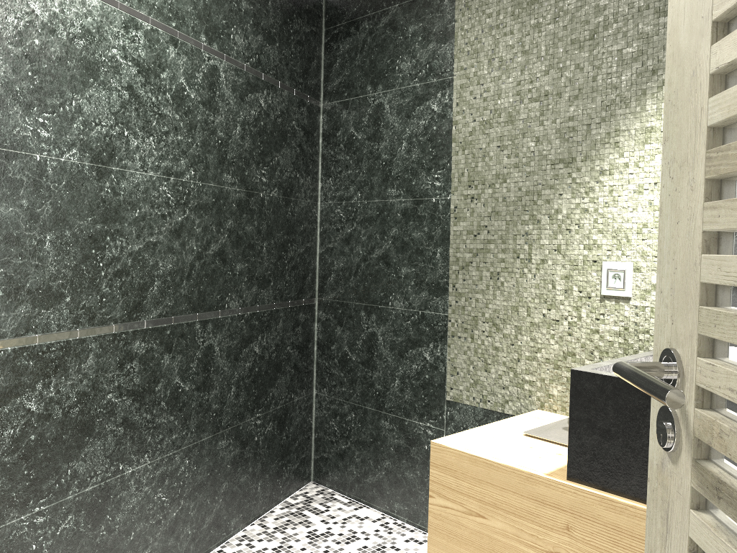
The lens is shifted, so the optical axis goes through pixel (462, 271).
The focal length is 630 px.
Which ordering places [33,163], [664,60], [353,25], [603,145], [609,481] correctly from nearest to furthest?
[609,481], [33,163], [664,60], [603,145], [353,25]

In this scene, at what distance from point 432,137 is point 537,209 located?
721mm

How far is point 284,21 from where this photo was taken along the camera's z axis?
3.20 m

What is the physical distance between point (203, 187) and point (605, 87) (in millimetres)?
1695

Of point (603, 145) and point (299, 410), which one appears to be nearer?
point (603, 145)

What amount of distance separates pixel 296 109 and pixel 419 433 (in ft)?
5.93

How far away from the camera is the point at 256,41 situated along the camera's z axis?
2.97 m

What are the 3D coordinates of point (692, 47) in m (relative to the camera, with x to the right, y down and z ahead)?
(0.31, -0.30, 0.84)

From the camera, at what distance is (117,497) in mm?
2265

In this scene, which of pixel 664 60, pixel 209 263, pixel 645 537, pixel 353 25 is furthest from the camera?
pixel 353 25

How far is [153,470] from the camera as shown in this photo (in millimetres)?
2433

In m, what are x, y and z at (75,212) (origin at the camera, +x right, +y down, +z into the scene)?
(-1.26, -0.19, 2.05)

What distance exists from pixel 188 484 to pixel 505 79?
218cm

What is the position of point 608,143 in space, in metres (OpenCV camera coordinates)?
(0.56, -0.49, 2.40)

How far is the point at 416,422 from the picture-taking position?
10.2 ft

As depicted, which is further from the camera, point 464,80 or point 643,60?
point 464,80

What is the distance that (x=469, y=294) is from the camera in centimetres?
287

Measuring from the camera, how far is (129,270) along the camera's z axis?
2.28 metres

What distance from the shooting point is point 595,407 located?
175cm

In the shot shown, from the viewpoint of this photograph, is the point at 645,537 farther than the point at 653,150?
No

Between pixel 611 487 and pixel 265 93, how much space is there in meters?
2.41

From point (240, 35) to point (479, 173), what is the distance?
1254 mm

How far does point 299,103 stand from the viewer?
11.1ft
